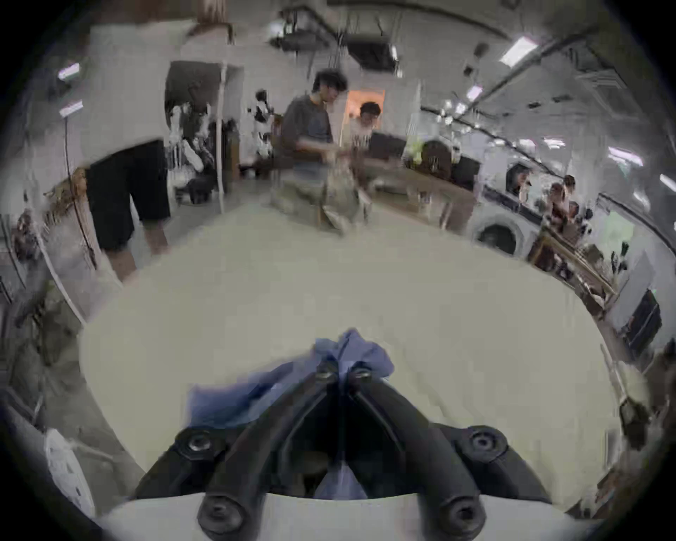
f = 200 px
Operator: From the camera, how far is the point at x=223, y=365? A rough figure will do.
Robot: 23cm
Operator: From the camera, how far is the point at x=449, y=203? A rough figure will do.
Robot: 136cm
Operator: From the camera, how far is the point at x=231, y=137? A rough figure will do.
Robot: 309cm
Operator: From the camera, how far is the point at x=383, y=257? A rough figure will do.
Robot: 50cm
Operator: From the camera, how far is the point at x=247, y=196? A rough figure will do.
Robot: 231cm
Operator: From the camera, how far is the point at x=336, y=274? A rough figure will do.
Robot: 42cm
